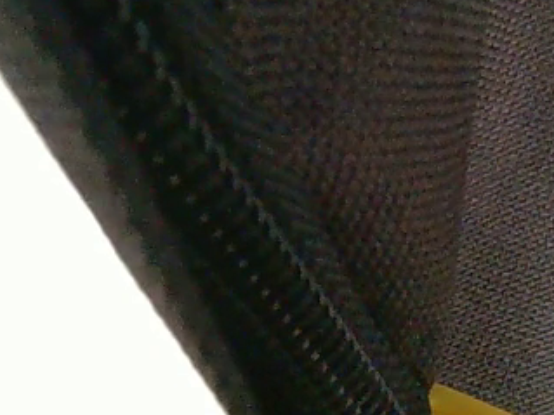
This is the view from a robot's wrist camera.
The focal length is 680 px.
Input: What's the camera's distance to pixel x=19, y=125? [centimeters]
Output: Approximately 14.3 cm
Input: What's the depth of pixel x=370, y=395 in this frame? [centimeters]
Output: Approximately 6.8 cm
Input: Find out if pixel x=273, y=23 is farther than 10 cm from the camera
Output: No
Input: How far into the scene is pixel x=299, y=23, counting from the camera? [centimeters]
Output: Approximately 7.1 cm
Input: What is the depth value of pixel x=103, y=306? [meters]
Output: Approximately 0.167 m
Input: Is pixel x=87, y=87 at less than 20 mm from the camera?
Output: No
